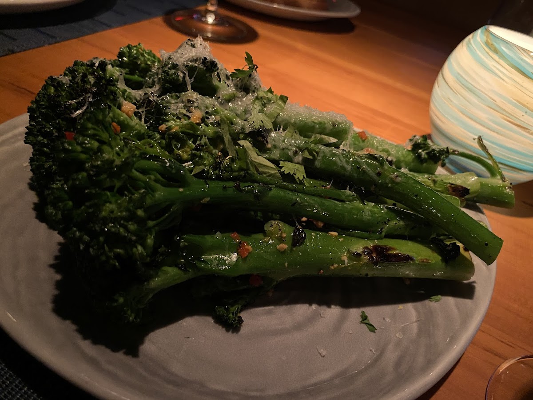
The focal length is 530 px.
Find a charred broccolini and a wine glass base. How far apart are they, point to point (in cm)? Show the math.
Charred broccolini: pixel (234, 162), depth ≈ 19.5 cm
Wine glass base: pixel (209, 25), depth ≈ 41.1 cm
Gap in the image plane ≈ 12.6 cm
Depth gap = 41.1 - 19.5 = 21.6 cm
Straight-line distance = √(gap in the image plane² + depth gap²) = √(12.6² + 21.6²) = 25.0 cm
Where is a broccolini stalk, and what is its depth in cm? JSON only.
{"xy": [298, 261], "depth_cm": 19.8}
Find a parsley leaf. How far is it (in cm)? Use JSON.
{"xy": [259, 162], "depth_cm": 20.4}
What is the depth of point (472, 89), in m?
0.277
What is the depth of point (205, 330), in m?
0.190
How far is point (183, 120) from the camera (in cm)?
20.4
